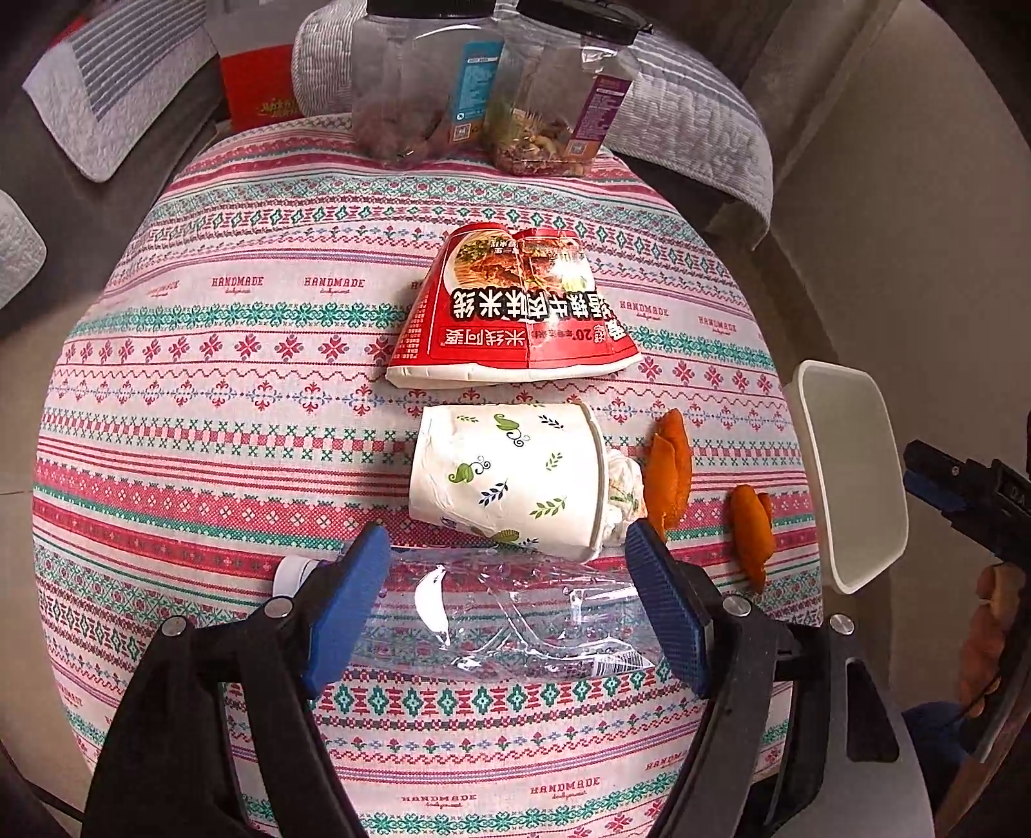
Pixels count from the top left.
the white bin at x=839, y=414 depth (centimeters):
39.0
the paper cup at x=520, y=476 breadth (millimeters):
80
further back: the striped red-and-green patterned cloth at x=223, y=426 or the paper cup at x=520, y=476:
striped red-and-green patterned cloth
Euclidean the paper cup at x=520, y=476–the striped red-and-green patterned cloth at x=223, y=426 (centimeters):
16.9
